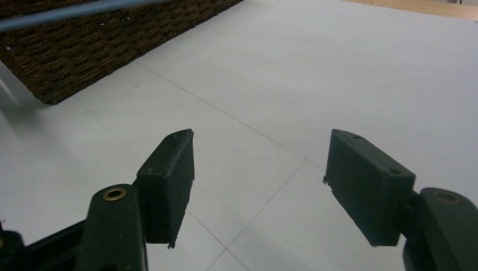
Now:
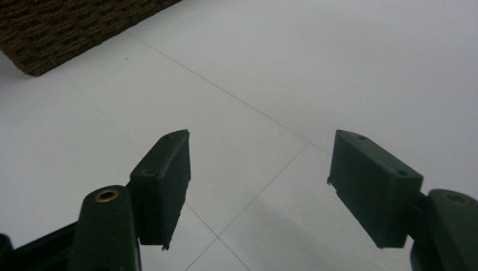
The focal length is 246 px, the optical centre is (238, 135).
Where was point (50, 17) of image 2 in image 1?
[68, 52]
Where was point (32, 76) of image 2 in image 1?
[49, 104]
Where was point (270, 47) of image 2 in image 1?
[267, 73]
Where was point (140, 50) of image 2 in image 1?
[148, 78]
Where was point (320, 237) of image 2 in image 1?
[320, 246]
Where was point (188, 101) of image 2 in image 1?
[195, 124]
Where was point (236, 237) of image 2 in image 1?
[243, 248]
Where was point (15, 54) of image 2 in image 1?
[35, 86]
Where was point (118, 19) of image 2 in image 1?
[128, 51]
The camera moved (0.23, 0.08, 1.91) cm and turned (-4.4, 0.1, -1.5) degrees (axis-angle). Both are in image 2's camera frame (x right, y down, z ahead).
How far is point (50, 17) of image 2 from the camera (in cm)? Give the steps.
In image 1: (68, 52)
Lens distortion: small
Corrected for the turn = (68, 52) rotated by (4.4, -0.1, 1.5) degrees = (65, 26)
Disparity in x = 65 - 50 = 15 px
Pixels from centre = 65 - 238 = -173 px
Depth = (focal length × move right - pixels from centre × move ahead) / disparity = (246 × 0.23 - (-173) × 1.91) / 15 = (56.58 - (-330.43)) / 15 = 387.01 / 15 = 25.8 cm
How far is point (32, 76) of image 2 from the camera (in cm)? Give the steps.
In image 1: (49, 104)
Lens distortion: small
Corrected for the turn = (49, 104) rotated by (4.4, -0.1, 1.5) degrees = (47, 79)
Disparity in x = 47 - 32 = 15 px
Pixels from centre = 47 - 238 = -191 px
Depth = (focal length × move right - pixels from centre × move ahead) / disparity = (246 × 0.23 - (-191) × 1.91) / 15 = (56.58 - (-364.81)) / 15 = 421.39 / 15 = 28.1 cm
